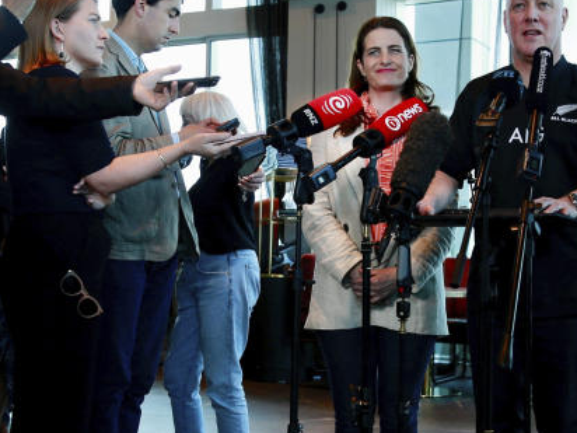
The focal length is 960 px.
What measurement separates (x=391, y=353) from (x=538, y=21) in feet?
3.18

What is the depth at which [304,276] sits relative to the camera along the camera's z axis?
7269 millimetres

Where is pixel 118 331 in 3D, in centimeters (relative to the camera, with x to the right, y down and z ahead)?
(-50, 34, 284)

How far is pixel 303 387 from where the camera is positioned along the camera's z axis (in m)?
6.71

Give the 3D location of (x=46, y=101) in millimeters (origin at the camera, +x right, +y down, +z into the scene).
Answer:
(-563, -266, 2289)

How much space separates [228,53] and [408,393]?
7702 mm

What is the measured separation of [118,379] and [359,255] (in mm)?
817

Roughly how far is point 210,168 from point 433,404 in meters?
2.93

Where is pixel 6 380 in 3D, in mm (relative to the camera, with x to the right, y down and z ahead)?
(-1096, 639, 3753)

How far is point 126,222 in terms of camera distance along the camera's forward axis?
2.83 meters

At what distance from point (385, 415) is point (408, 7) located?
22.9 ft

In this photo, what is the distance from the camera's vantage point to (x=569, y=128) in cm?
249

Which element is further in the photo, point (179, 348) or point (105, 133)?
point (179, 348)

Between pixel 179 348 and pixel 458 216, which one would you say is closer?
pixel 458 216

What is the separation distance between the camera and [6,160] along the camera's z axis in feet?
8.00

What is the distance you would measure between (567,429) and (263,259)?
5513 millimetres

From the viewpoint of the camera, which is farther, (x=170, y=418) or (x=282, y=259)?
(x=170, y=418)

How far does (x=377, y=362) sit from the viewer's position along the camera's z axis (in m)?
2.69

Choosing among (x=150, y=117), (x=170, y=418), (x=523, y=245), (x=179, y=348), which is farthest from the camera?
(x=170, y=418)

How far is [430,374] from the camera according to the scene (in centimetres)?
643

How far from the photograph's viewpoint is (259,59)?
9.31 metres

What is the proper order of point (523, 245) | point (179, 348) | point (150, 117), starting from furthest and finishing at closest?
1. point (179, 348)
2. point (150, 117)
3. point (523, 245)

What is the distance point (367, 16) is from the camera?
840cm
